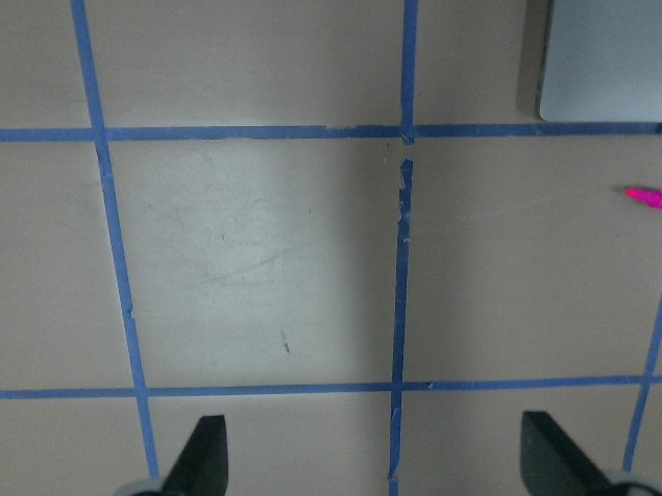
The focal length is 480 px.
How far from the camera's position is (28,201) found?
0.394 m

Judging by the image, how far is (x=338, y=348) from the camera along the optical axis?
445 mm

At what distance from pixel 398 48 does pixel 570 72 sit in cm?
13.1

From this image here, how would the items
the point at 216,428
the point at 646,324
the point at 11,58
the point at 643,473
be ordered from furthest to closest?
the point at 643,473, the point at 646,324, the point at 11,58, the point at 216,428

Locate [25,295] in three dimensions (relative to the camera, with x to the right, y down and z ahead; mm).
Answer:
(-266, 41, 421)

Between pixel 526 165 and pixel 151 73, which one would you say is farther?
pixel 526 165

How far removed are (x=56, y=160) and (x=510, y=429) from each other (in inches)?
18.79

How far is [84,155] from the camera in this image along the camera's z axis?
38.3 centimetres

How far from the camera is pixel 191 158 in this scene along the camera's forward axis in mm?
385

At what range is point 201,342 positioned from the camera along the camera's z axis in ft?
1.443

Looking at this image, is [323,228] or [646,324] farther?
[646,324]

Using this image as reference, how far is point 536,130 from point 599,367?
0.781ft

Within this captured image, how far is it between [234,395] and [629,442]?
0.400m

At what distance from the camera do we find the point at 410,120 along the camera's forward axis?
1.243ft

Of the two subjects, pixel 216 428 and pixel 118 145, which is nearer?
pixel 216 428

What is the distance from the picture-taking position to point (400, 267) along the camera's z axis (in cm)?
42.0

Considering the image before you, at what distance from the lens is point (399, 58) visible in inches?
14.32

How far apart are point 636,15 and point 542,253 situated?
19.2 cm

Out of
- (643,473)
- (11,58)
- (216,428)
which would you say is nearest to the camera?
(216,428)

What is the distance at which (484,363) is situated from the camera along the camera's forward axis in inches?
17.84

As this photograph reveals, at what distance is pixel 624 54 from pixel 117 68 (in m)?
0.380

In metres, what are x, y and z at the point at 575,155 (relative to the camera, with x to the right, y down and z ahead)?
(0.198, -0.075, 0.390)

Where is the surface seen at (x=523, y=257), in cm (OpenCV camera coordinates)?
(16.7, 0.9, 41.9)
